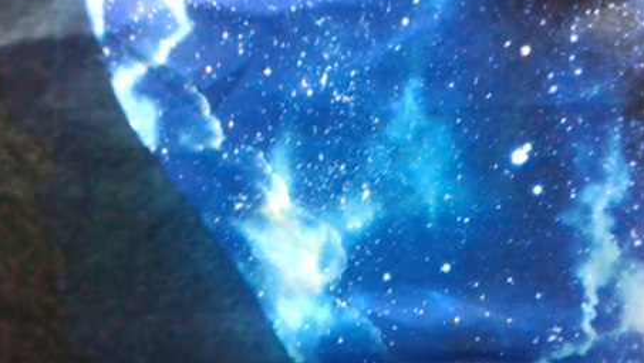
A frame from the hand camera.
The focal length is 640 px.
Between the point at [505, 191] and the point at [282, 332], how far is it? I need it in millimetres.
Approximately 129 mm
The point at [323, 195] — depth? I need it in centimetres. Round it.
Approximately 30 cm
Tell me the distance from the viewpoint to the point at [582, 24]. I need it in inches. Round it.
Approximately 11 in
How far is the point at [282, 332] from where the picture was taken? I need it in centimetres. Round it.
Approximately 32 cm
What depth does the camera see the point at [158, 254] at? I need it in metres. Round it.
Approximately 0.31 m
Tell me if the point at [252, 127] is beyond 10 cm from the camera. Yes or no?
Yes
